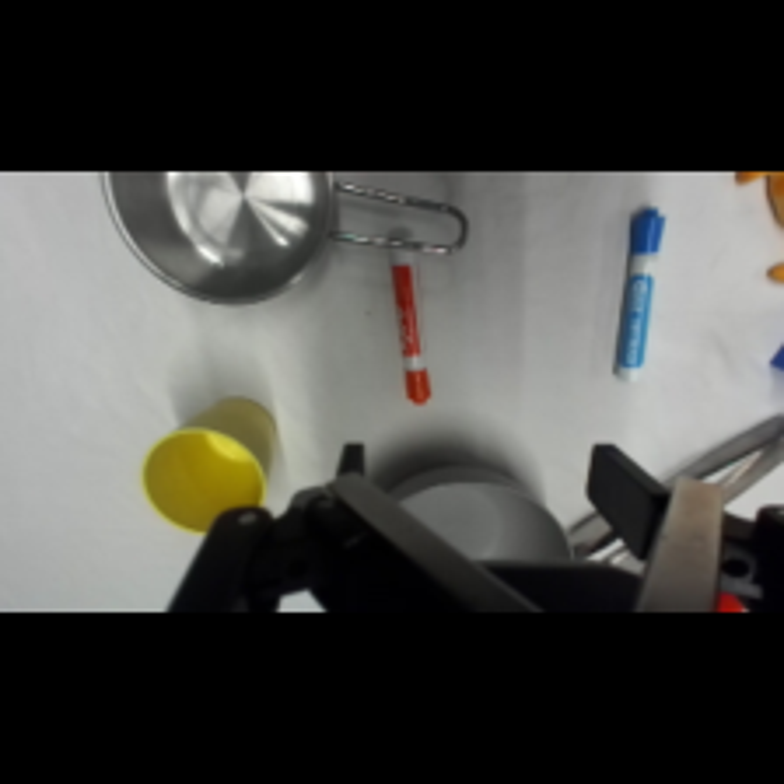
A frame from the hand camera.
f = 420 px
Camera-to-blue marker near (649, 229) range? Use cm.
29.6
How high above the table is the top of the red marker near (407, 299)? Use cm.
1.9
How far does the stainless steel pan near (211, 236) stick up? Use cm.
5.3
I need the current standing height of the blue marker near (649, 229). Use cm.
1.6
